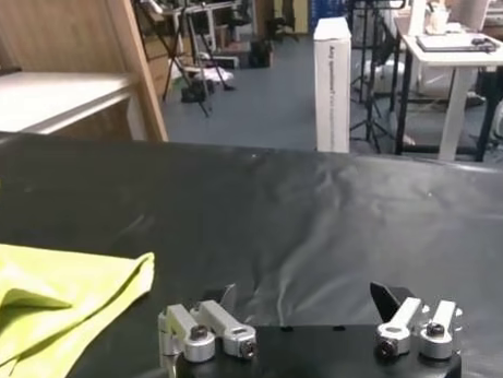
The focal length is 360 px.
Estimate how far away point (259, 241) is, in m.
0.420
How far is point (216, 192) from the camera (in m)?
0.518
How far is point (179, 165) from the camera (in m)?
0.600
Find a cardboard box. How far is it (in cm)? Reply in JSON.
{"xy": [333, 35], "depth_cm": 113.6}
